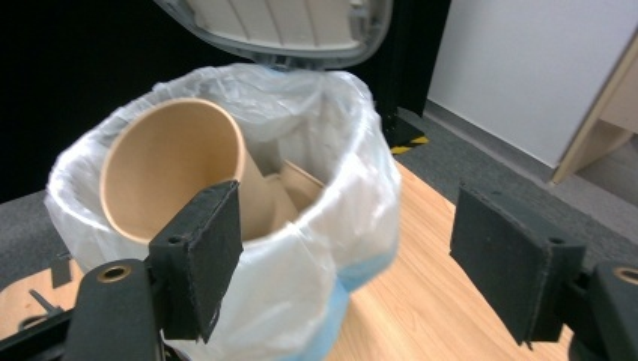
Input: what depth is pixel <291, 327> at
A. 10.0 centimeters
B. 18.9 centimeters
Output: B. 18.9 centimeters
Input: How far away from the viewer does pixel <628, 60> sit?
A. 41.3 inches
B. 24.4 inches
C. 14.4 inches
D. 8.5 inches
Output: A. 41.3 inches
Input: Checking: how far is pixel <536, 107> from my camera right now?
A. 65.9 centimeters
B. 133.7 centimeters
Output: B. 133.7 centimeters
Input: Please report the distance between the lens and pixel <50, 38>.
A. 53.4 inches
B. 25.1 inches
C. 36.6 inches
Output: C. 36.6 inches
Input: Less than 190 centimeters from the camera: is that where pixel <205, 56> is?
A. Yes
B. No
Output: A. Yes
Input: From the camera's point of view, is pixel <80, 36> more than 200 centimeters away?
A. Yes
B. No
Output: B. No
